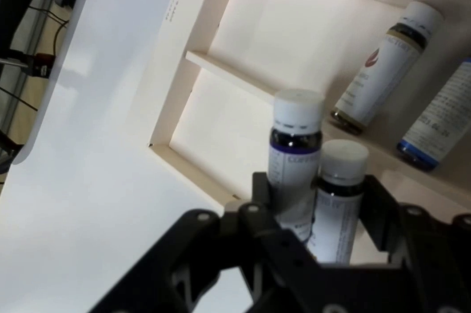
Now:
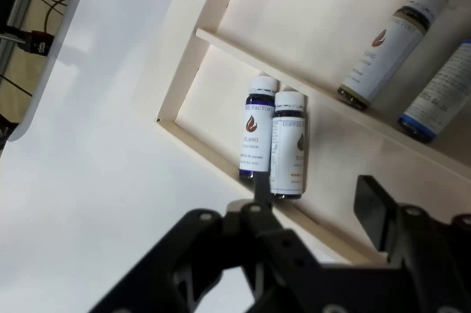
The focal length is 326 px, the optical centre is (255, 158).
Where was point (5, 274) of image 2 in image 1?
[10, 298]
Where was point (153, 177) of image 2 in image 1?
[148, 202]
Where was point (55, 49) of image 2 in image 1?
[55, 72]
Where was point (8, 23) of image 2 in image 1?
[13, 47]
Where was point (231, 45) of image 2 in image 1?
[220, 68]
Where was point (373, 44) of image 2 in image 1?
[366, 65]
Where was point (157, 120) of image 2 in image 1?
[150, 145]
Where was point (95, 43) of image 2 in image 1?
[92, 67]
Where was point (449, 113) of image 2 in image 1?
[450, 139]
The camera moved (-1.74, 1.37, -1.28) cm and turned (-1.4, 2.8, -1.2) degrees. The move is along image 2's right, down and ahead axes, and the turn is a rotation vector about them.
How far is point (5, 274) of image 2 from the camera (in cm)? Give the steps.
In image 1: (10, 298)
Lens distortion: small
Corrected for the turn = (10, 298) rotated by (1.4, -2.8, 1.2) degrees = (-16, 288)
Shift in x = -16 - 5 = -21 px
Pixels from centre = -16 - 255 = -271 px
Depth = (focal length * move right - pixels from centre * move ahead) / shift = (326 * (-1.74) - (-271) * (-1.28)) / (-21) = (-567.24 - 346.88) / (-21) = -914.12 / (-21) = 43.5 cm
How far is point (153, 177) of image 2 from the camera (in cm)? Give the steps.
In image 1: (148, 202)
Lens distortion: small
Corrected for the turn = (148, 202) rotated by (1.4, -2.8, 1.2) degrees = (130, 192)
Shift in x = 130 - 153 = -23 px
Pixels from centre = 130 - 255 = -125 px
Depth = (focal length * move right - pixels from centre * move ahead) / shift = (326 * (-1.74) - (-125) * (-1.28)) / (-23) = (-567.24 - 160) / (-23) = -727.24 / (-23) = 31.6 cm
